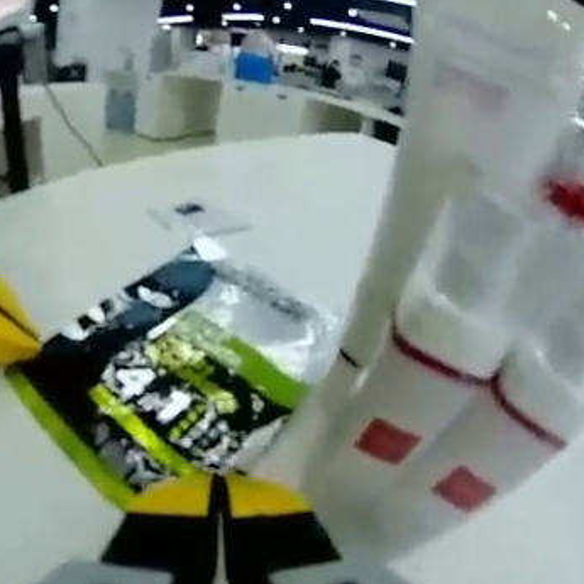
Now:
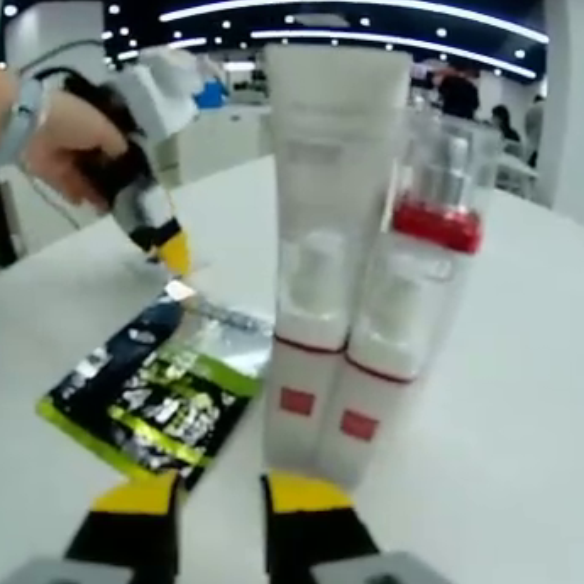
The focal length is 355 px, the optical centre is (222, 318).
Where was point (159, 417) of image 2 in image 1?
[162, 414]
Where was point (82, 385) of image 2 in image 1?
[65, 351]
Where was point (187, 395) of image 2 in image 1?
[204, 389]
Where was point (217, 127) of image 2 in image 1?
[262, 102]
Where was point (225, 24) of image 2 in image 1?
[287, 5]
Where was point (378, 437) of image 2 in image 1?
[479, 507]
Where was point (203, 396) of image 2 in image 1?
[227, 396]
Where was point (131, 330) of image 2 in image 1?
[141, 288]
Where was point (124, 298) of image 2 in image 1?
[141, 247]
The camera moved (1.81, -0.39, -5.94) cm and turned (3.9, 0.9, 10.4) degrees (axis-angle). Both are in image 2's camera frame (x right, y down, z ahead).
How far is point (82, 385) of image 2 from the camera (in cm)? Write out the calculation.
In image 1: (65, 351)
Lens distortion: too large to triangulate
Estimated depth: about 22.9 cm
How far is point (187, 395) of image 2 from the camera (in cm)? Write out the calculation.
In image 1: (204, 389)
Lens distortion: small
Corrected for the turn = (204, 389) rotated by (-3.9, -0.9, -10.4) degrees = (214, 417)
Shift in x = 214 - 187 = 27 px
Pixels from centre = 214 - 222 = -8 px
Depth = (focal length * move right - pixels from centre * move ahead) / shift = (355 * 1.81 - (-8) * (-5.94)) / 27 = (642.55 - 47.52) / 27 = 595.03 / 27 = 22.0 cm
